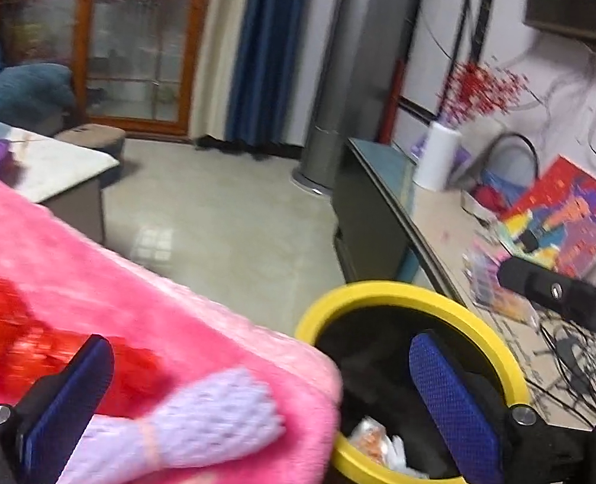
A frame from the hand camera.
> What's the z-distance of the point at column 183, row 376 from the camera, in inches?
8.6
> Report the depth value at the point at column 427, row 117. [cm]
154.5
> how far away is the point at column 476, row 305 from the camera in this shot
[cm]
59.0
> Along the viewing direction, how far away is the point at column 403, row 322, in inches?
17.6
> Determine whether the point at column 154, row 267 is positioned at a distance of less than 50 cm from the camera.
No.
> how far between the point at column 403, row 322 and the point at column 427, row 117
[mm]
1370
